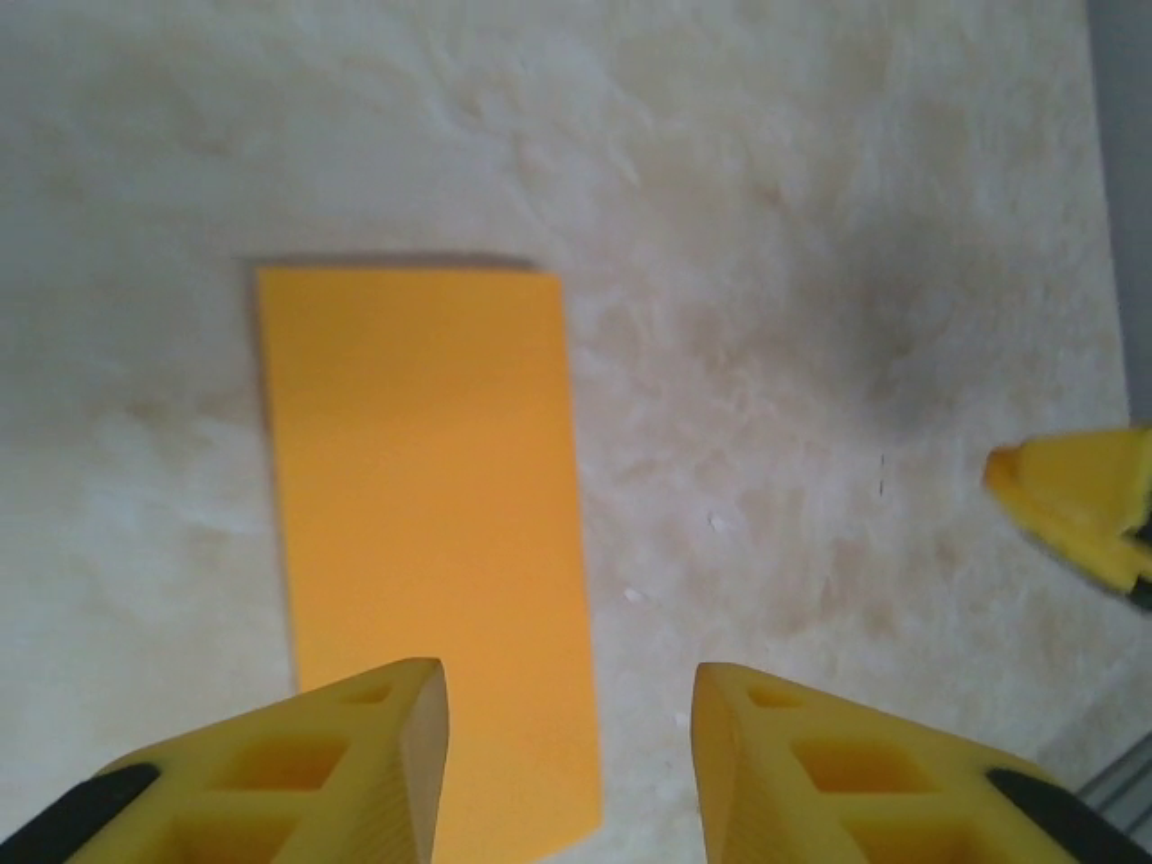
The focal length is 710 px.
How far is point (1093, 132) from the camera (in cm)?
53.0
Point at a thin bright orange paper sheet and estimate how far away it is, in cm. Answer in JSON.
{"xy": [429, 494], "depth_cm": 22.6}
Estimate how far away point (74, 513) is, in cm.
17.5
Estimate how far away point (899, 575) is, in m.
0.36
